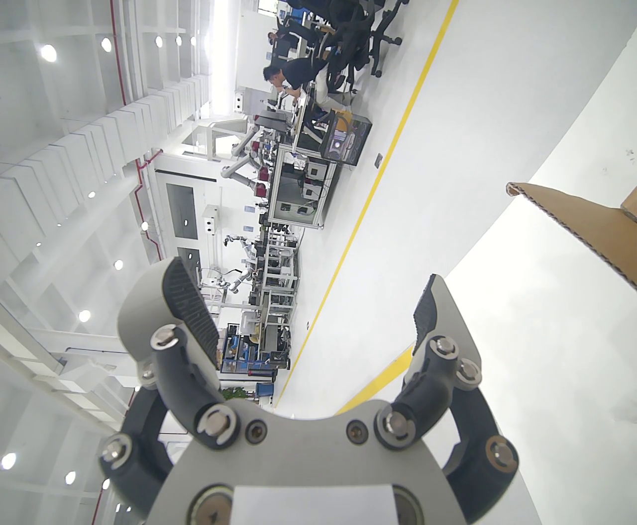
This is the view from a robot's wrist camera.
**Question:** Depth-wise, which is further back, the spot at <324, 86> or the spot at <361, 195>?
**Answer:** spot at <324, 86>

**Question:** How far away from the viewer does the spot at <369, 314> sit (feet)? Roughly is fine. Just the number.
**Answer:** 7

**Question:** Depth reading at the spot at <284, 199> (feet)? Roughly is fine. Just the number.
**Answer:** 12

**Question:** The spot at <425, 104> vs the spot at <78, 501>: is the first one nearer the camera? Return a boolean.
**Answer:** true

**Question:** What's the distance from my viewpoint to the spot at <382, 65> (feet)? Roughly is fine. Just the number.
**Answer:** 8

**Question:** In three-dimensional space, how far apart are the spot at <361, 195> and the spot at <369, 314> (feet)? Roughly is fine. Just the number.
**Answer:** 4

